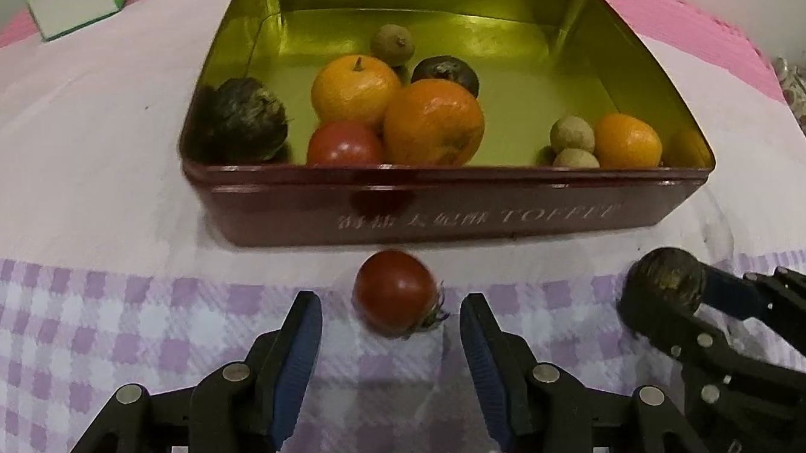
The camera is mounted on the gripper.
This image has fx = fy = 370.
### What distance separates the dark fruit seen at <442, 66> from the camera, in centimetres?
The dark fruit seen at <442, 66> sits about 17.4 cm away.

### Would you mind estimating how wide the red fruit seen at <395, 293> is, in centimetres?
2.8 cm or so.

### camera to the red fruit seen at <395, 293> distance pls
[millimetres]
Around 118 mm.

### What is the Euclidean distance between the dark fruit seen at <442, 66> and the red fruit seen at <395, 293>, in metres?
I get 0.114 m.

